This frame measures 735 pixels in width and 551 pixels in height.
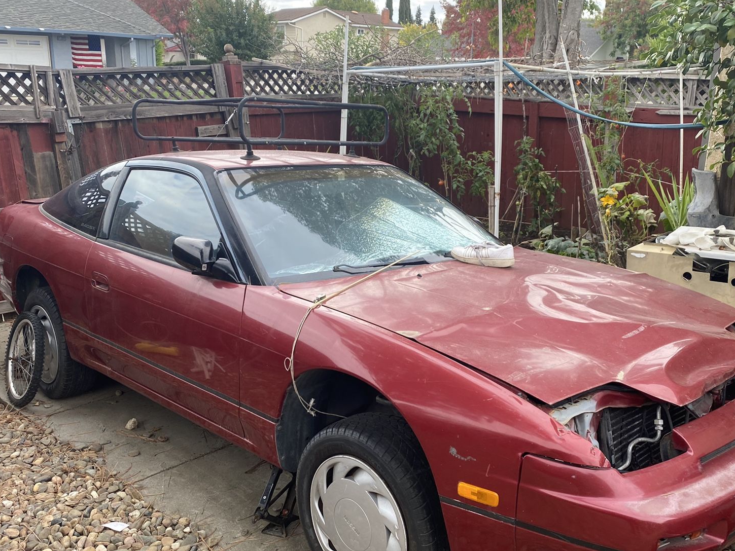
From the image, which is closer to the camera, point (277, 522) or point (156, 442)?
point (277, 522)

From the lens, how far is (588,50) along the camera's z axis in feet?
112

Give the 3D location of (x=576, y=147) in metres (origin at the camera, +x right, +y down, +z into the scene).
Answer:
(1.90, -1.16, 6.28)

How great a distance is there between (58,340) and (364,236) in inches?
86.4

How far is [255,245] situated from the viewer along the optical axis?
10.2 ft

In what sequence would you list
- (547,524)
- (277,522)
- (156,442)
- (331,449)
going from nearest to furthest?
(547,524) < (331,449) < (277,522) < (156,442)

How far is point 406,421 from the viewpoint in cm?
240

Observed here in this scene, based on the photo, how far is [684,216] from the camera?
5.25 meters

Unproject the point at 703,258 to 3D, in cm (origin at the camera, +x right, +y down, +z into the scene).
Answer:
(213, -11, 435)

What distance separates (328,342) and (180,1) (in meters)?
43.1

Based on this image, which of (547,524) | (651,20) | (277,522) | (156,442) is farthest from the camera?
(651,20)

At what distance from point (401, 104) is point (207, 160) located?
536 cm

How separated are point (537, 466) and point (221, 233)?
182 centimetres

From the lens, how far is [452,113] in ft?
26.5

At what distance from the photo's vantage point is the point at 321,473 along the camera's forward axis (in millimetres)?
2608

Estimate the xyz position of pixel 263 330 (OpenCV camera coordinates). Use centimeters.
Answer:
(-42, 22, 282)

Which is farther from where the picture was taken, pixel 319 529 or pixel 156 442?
pixel 156 442

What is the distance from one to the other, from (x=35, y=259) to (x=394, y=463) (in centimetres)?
306

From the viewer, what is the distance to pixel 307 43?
9523 millimetres

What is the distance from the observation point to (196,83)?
8251 mm

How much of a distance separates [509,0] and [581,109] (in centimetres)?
1405

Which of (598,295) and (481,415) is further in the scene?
(598,295)

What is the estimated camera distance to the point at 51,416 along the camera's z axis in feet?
14.5
